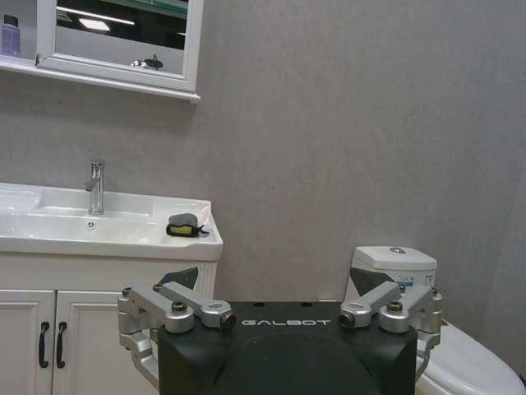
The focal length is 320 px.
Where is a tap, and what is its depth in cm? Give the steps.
Position in the image: (94, 185)
Opposite edges: (93, 215), (94, 160)
Size in pixels = √((94 − 93)² + (215 − 160)²) = 55 px
Real size ≈ 19.4 cm
Distance from the camera = focal length × real size ÷ size in pixels = 320 × 19.4 ÷ 55 = 112.9 cm
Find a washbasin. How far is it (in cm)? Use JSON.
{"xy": [46, 220], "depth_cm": 104.6}
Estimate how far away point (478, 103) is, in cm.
151.0
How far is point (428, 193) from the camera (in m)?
1.533
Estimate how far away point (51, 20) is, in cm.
96.4
